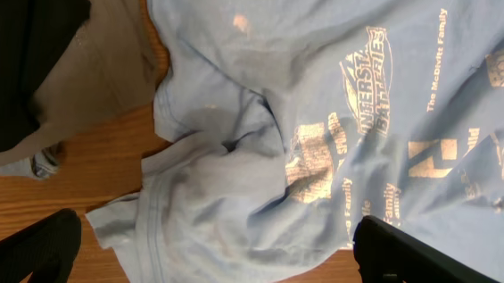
Question: Suppose you drive the end effector forward by 50 mm. Would you still come up short of the black garment at [11, 14]? Return a boolean.
Answer: true

Question: if the hand moves 100 mm straight ahead, does it still fall short of the fabric at [334, 81]
Return a boolean.
Answer: true

Question: What's the planar correction from the current tool axis to the black garment at [11, 14]? [mm] Digits only. Positive means right and up.
Answer: (-120, +55)

Question: Does the fabric at [334, 81] appear on the left or right relative to the tool tip?
Answer: right

